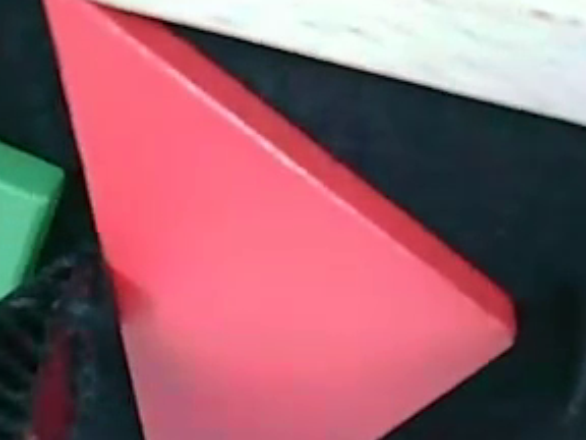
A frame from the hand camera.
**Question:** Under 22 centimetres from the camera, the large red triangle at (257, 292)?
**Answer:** yes

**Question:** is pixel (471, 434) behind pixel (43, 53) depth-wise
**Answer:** yes

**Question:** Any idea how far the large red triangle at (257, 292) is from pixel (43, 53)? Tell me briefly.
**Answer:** Around 4 centimetres, point to point.

